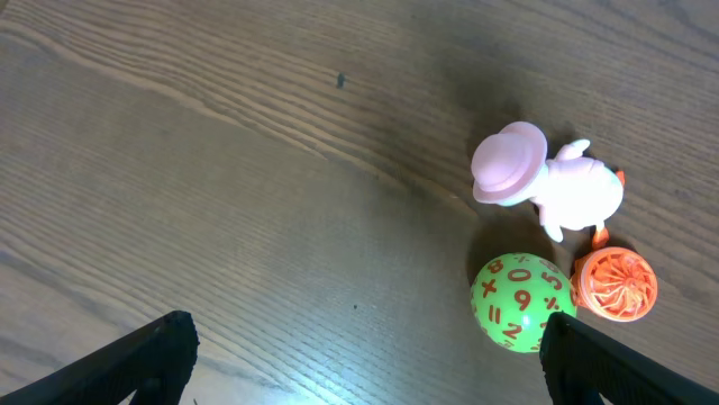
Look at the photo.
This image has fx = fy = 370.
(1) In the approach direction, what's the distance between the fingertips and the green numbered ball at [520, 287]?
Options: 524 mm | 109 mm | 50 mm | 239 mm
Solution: 109 mm
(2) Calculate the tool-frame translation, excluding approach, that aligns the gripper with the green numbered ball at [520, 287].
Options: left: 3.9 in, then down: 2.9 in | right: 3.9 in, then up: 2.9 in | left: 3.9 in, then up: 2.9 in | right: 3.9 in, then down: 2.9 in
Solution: right: 3.9 in, then down: 2.9 in
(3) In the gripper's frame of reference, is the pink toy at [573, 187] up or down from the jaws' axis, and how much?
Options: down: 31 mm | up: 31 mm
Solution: down: 31 mm
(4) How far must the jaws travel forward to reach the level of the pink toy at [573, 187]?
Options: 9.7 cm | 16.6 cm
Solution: 16.6 cm
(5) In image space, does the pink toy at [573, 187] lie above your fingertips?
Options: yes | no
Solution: yes
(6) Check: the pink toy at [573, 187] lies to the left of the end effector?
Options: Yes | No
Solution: No
